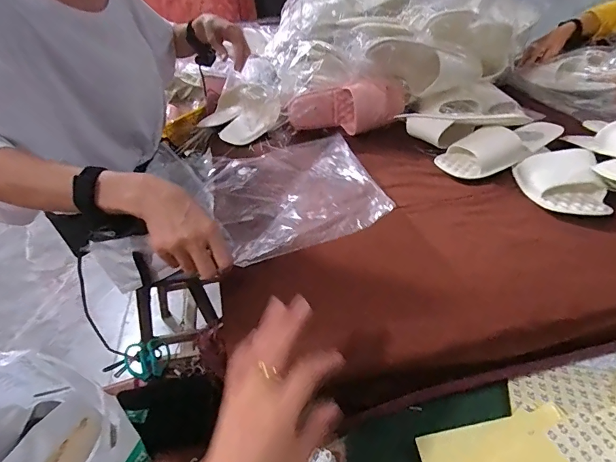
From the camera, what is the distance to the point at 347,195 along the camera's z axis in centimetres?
54.4

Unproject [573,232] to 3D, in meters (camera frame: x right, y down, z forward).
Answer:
(0.361, 0.002, 0.534)

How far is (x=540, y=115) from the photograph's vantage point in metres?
0.857

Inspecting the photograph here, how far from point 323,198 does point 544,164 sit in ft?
1.094

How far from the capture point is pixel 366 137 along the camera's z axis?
0.794m

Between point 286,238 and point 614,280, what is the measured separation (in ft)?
1.318

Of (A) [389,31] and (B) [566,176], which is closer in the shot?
(B) [566,176]

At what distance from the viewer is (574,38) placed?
1.062 m

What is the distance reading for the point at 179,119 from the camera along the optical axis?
1.913 meters

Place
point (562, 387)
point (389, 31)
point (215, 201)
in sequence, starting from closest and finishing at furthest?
point (562, 387)
point (215, 201)
point (389, 31)

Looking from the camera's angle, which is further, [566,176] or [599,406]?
[566,176]

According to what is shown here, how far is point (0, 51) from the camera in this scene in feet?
1.649

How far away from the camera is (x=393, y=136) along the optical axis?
31.15 inches

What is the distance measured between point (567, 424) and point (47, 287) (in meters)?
1.876

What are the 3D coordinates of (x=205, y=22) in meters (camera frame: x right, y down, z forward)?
(-0.213, -0.433, 0.815)

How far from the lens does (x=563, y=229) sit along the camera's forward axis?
540mm

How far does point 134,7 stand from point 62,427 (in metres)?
0.782

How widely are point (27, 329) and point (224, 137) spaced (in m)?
1.255

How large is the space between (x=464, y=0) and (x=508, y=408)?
0.982 m

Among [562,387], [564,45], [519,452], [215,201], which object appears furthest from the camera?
[564,45]

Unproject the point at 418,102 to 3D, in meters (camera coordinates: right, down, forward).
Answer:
(0.231, -0.269, 0.820)

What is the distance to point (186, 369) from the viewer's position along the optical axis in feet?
2.503

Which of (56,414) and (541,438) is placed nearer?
(541,438)
